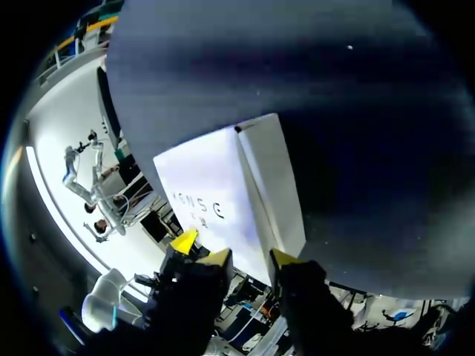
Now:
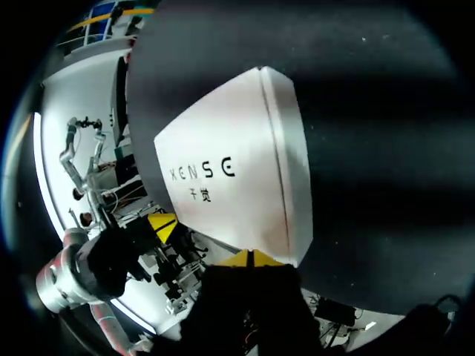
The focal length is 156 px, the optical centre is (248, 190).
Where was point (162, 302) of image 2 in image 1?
hidden
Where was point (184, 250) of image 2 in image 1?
hidden
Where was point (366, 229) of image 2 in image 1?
[350, 235]
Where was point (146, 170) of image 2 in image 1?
[151, 174]
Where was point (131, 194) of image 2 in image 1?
[140, 192]
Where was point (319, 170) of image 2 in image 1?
[304, 191]
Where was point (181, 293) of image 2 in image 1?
hidden
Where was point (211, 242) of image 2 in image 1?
hidden
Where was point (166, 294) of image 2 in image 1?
hidden
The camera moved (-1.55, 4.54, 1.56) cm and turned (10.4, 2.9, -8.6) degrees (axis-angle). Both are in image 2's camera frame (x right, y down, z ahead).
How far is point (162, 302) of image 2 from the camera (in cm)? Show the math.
Same point in image 1: hidden, so can't triangulate
Estimated depth: about 277.4 cm
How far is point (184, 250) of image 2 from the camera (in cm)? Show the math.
Same point in image 1: hidden, so can't triangulate
Estimated depth: about 242.7 cm
